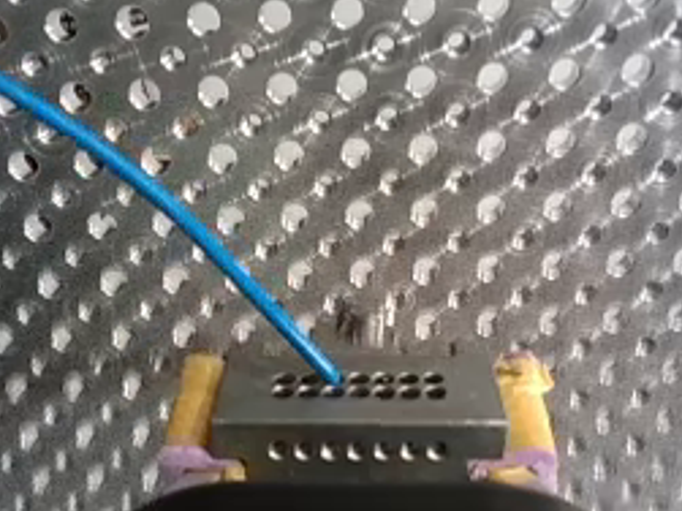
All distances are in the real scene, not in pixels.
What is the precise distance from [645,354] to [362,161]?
11.4cm

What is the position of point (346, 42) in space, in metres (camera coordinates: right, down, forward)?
(0.002, -0.060, 0.231)

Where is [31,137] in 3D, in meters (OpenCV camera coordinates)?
(-0.092, -0.035, 0.246)

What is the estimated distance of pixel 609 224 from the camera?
25.0cm

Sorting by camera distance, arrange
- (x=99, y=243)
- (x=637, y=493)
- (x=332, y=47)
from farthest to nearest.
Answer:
(x=637, y=493) > (x=99, y=243) > (x=332, y=47)

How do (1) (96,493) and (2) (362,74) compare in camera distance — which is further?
(1) (96,493)

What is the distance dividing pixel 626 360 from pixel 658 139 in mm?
75

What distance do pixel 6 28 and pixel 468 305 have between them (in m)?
0.160

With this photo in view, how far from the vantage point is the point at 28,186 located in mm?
252

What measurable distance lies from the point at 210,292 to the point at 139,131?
0.055m

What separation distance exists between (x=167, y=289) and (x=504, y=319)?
0.109 meters

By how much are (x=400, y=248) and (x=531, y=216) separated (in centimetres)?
4.1

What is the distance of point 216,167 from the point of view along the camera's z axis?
0.247m

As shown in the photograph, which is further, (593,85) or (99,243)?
(99,243)

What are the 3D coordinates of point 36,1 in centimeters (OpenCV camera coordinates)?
(-8.4, -7.0, 23.0)

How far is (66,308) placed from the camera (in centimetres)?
26.9

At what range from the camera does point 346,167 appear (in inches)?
9.67

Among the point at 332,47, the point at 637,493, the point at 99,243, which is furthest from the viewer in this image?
the point at 637,493

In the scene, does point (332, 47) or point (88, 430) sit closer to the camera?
point (332, 47)

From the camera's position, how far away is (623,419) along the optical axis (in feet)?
0.913

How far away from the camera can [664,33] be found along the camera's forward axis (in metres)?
0.227

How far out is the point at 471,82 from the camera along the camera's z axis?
0.234m

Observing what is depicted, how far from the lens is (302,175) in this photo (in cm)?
24.7
